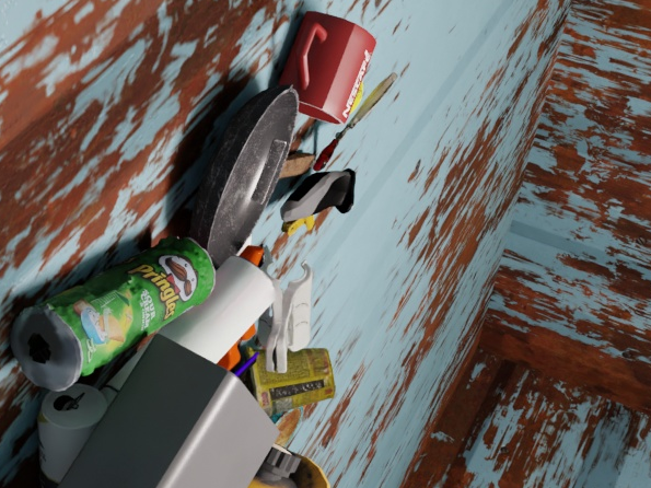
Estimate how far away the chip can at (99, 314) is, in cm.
87.3
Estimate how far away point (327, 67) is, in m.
1.043
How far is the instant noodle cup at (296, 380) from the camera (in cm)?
132.3
